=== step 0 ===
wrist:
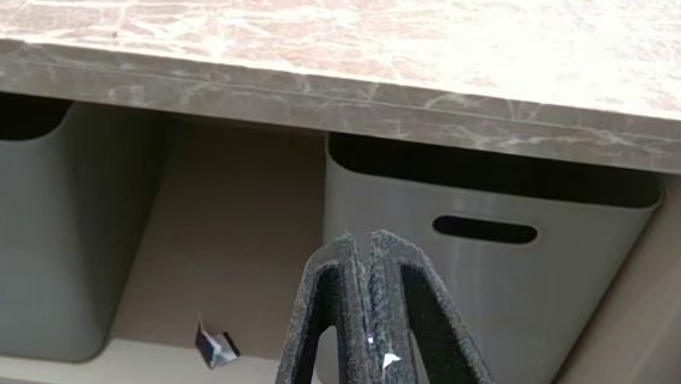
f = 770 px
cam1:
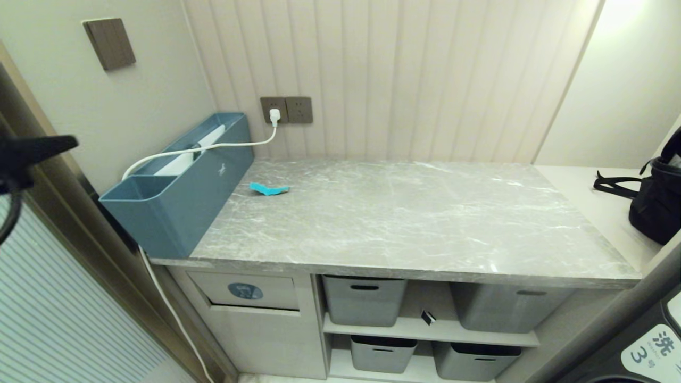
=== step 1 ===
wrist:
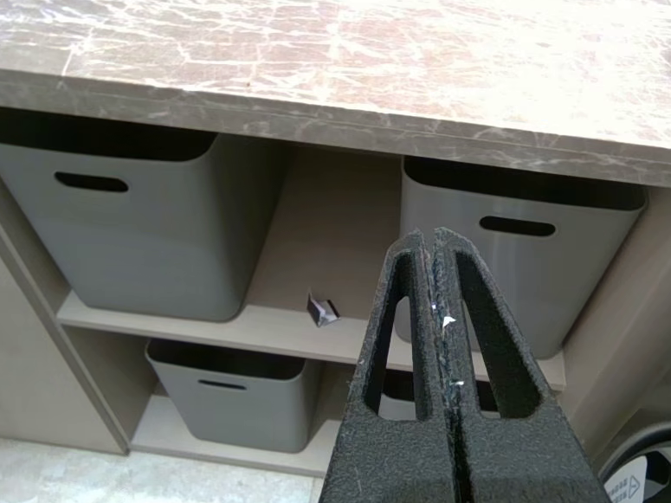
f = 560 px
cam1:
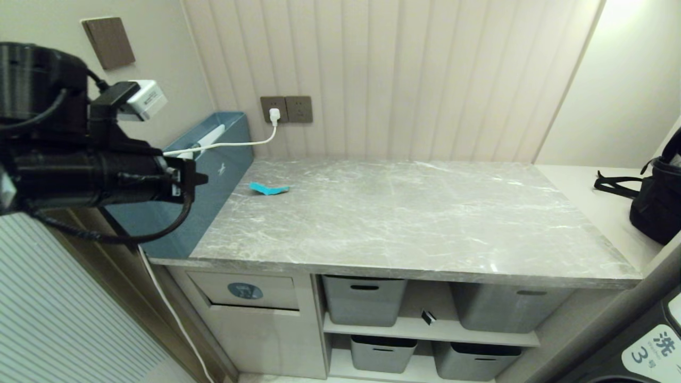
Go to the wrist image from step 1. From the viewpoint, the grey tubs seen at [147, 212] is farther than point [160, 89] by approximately eight inches.
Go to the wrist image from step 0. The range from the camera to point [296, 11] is nineteen inches.
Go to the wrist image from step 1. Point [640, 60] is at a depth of nineteen inches.
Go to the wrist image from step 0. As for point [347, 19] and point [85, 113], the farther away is point [85, 113].
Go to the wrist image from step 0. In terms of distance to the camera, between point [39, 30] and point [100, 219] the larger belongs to point [100, 219].
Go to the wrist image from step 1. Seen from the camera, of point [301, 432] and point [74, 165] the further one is point [301, 432].
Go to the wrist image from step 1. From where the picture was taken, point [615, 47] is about twenty inches away.
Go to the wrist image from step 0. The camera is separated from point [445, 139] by eighteen inches.
